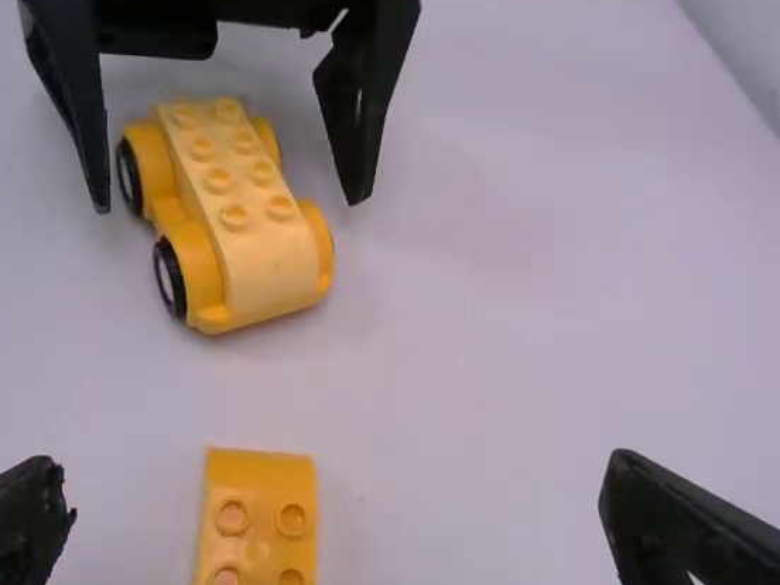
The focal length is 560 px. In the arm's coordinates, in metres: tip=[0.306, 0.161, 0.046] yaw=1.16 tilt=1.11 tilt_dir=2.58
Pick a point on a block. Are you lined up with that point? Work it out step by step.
Block: at (253, 530)
Spot straight below the gripper: (263, 553)
Gap right in the image ≈ -0.004 m
Gap up in the image ≈ 0.006 m
Image right, in the arm's axes = (cos(yaw), sin(yaw)) = (cos(1.16), sin(1.16)) = (0.399, 0.917)
Image up, in the arm's axes = (-sin(yaw), cos(yaw)) = (-0.917, 0.399)
Move = gap right × image right + gap up × image up = -0.004 × (0.399, 0.917) + 0.006 × (-0.917, 0.399) = (-0.007, -0.001) m
Target = tip + move = (0.306, 0.161) + (-0.007, -0.001) = (0.299, 0.160) m
Length of the move = √((-0.007)² + (-0.001)²) = 0.007 m
Lined up (within 0.02 m)? 0.007 < 0.02, so yes
